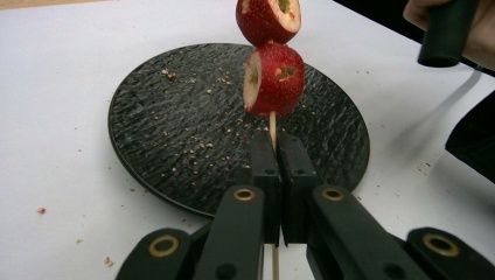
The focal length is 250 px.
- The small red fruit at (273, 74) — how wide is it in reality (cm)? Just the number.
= 2.3
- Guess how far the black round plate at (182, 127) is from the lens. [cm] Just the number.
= 20.0
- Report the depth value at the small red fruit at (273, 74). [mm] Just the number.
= 84
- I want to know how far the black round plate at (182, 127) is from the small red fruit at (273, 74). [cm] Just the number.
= 13.1
